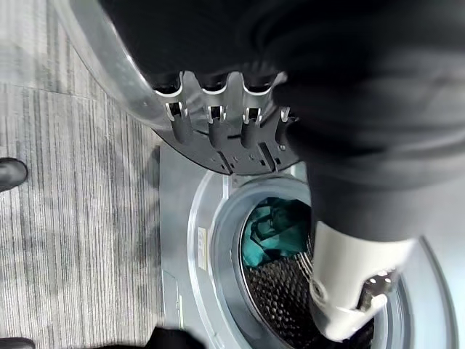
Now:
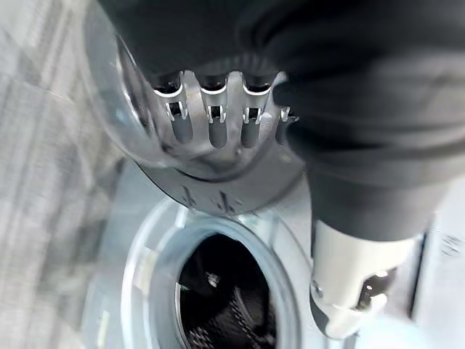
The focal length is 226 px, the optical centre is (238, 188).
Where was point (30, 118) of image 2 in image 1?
[63, 126]
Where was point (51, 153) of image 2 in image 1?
[92, 156]
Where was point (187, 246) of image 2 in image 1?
[239, 218]
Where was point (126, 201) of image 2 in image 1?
[171, 186]
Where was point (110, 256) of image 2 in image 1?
[171, 242]
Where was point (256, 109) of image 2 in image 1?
on the gripper
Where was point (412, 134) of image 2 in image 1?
on the gripper
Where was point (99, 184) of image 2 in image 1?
[143, 176]
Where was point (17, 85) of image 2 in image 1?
[41, 94]
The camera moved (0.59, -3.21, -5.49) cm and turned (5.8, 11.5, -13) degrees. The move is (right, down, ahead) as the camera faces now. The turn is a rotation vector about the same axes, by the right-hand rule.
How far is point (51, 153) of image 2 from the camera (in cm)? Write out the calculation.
Same point in image 1: (92, 156)
Lens distortion: small
With the camera's turn undone = (92, 156) rotated by (-5.8, -11.5, 13) degrees = (32, 133)
Parallax in y = 133 - 153 = -20 px
Pixels from centre = 133 - 188 = -55 px
Depth = (focal length * move down - pixels from centre * move ahead) / parallax = (226 * (-3.21) - (-55) * (-5.49)) / (-20) = (-725.46 - 301.95) / (-20) = -1027.41 / (-20) = 51.4 cm
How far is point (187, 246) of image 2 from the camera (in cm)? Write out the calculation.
Same point in image 1: (239, 218)
Lens distortion: small
With the camera's turn undone = (239, 218) rotated by (-5.8, -11.5, 13) degrees = (183, 237)
Parallax in y = 237 - 246 = -9 px, too small to triangulate
Depth by eye ≈ 51.1 cm
